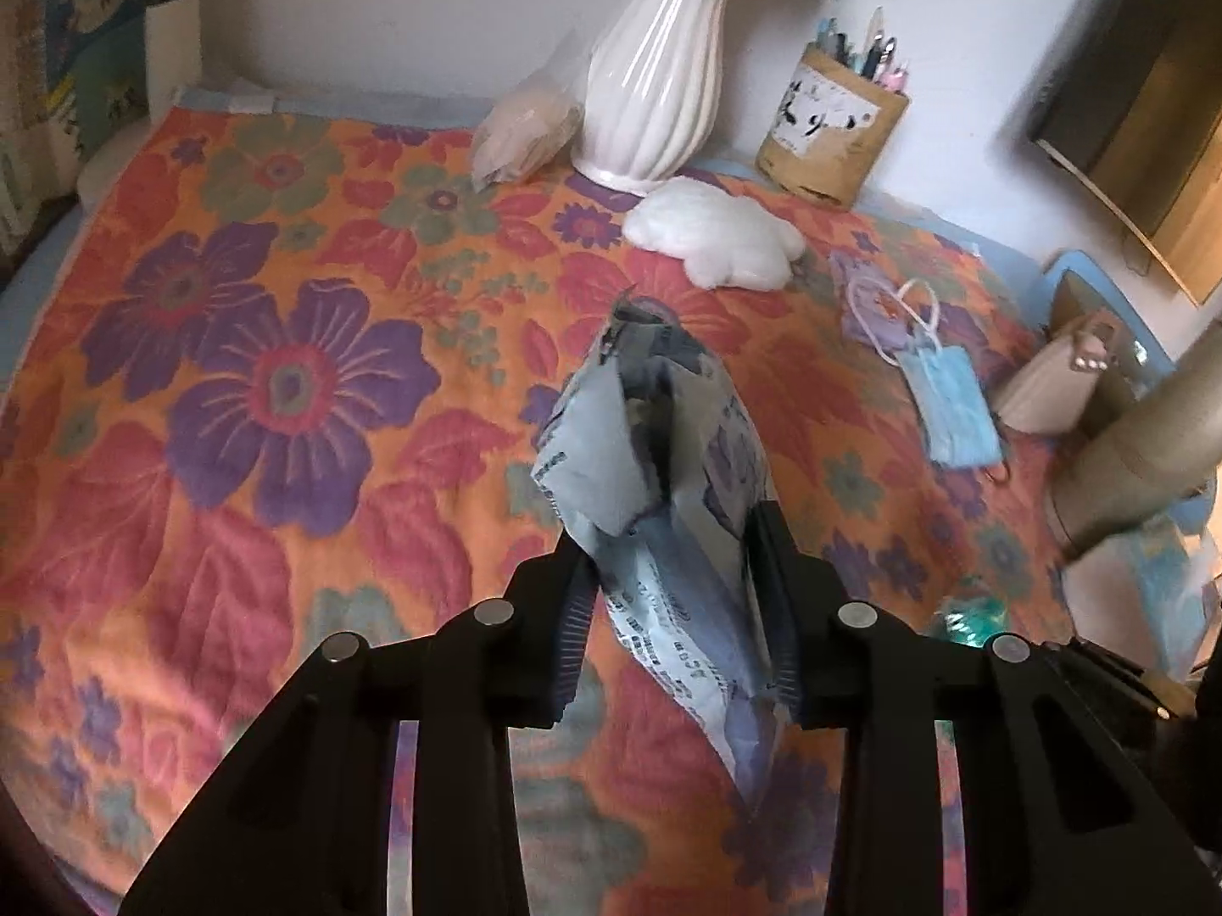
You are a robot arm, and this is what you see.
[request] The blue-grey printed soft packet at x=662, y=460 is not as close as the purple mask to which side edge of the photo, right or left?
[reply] right
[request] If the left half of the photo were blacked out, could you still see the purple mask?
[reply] yes
